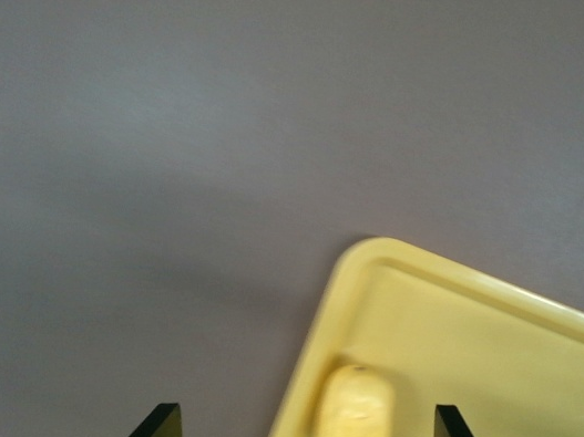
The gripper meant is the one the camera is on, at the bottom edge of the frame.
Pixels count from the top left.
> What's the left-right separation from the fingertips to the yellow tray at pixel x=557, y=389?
right by 18.3 centimeters
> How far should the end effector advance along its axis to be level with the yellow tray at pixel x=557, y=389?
16.4 centimeters
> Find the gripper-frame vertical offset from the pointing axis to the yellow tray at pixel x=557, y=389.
down by 4.6 centimeters
